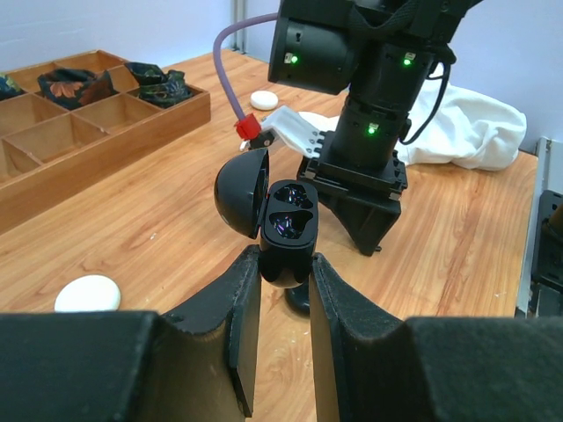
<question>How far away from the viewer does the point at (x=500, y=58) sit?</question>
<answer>621 millimetres.</answer>
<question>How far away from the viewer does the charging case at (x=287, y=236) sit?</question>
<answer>120 millimetres.</answer>
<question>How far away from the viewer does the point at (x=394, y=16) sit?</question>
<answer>225 millimetres.</answer>
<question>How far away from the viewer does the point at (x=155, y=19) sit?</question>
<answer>684 millimetres.</answer>
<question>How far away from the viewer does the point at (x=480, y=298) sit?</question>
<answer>350 millimetres.</answer>
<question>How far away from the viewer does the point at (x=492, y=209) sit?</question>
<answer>464 millimetres.</answer>
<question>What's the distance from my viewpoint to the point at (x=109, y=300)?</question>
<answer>289 millimetres.</answer>
